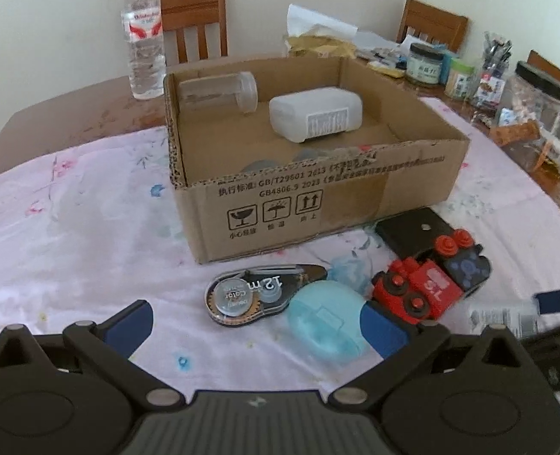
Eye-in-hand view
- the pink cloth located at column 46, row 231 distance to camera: 246 mm
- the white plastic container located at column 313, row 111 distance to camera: 300 mm
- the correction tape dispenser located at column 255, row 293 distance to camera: 214 mm
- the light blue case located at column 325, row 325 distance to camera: 183 mm
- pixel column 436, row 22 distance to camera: 1089 mm
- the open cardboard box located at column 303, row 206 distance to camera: 225 mm
